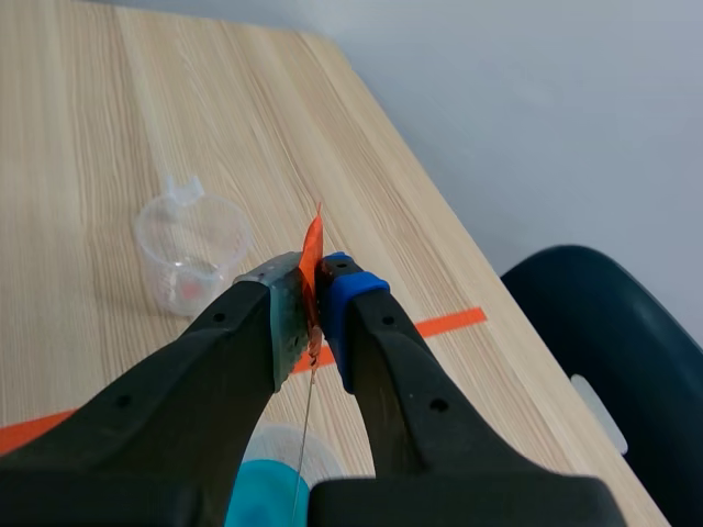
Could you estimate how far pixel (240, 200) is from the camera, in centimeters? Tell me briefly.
The camera is separated from pixel (240, 200) by 51.9 cm.

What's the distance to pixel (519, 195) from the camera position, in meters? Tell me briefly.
In camera coordinates, pixel (519, 195) has a depth of 1.039 m.

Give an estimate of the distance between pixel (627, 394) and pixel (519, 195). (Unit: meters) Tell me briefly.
Going straight from pixel (627, 394) to pixel (519, 195) covers 0.603 m.

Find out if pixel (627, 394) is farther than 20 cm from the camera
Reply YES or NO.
YES

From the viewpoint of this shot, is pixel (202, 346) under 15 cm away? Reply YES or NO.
YES

